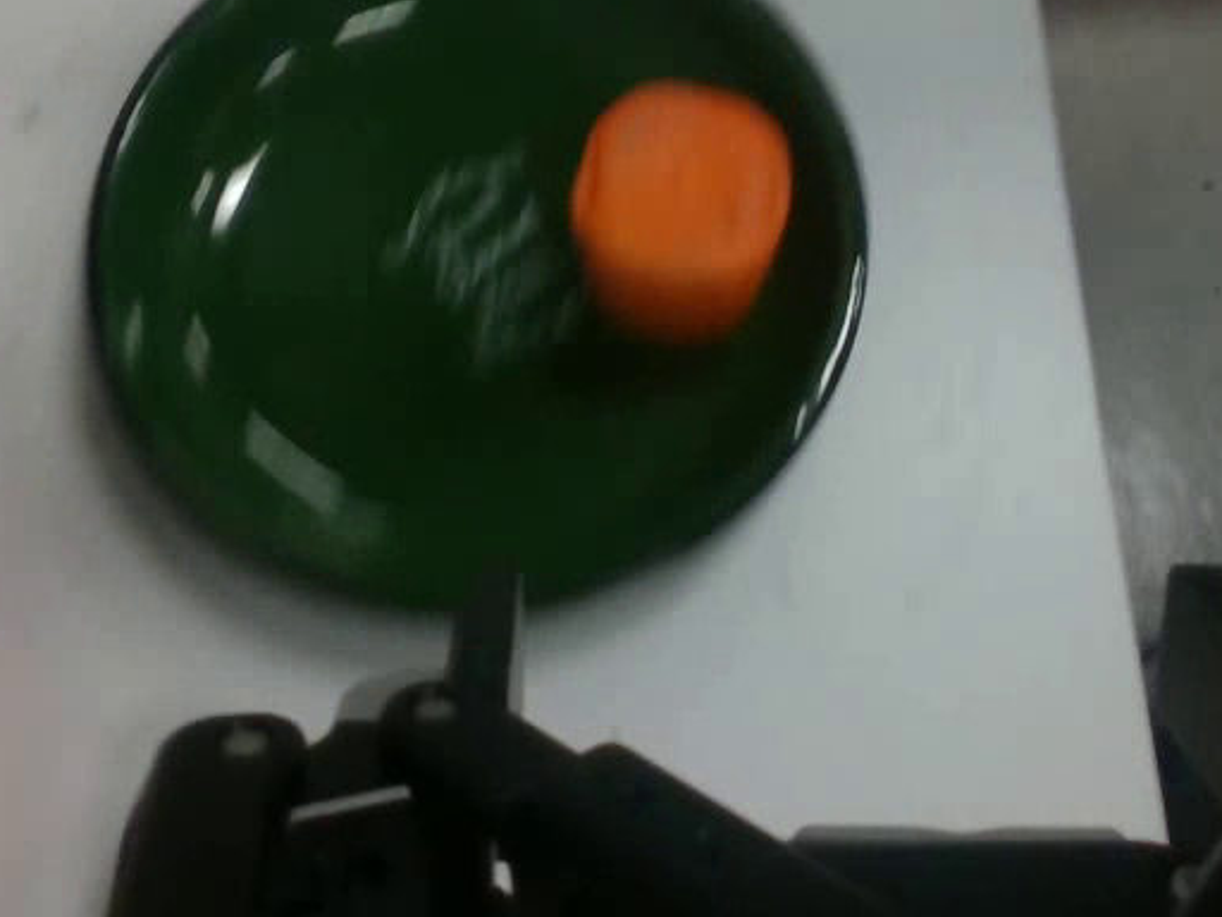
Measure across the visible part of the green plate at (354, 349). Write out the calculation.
Actual size ≈ 21.9 cm
Opposite edges: (89, 250), (865, 250)
Size in pixels = 865 - 89 = 776 px
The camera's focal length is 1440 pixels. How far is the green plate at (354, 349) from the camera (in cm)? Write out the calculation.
Distance from the camera = focal length * actual size / size in pixels = 1440 * 21.9 / 776 = 40.6 cm
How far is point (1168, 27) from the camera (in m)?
1.21
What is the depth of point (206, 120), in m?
0.44
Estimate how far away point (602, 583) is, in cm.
38.7
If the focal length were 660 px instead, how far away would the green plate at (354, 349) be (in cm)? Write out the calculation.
Distance from the camera = focal length * actual size / size in pixels = 660 * 21.9 / 776 = 18.6 cm
